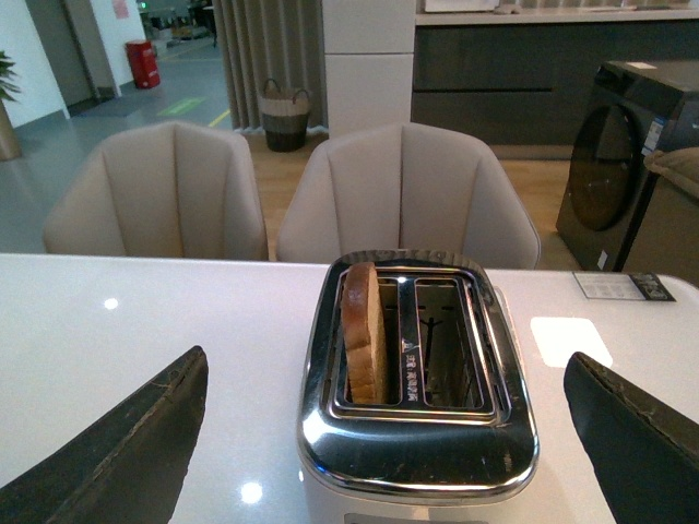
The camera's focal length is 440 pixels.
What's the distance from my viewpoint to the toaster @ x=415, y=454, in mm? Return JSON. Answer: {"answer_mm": 248}
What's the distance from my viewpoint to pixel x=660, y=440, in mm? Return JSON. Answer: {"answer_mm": 73}
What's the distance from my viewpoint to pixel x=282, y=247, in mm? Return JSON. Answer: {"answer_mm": 819}
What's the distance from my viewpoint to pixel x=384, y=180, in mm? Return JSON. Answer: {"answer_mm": 890}
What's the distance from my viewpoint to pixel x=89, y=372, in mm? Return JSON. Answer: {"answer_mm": 568}
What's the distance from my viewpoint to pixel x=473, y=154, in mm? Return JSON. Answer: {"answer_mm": 858}
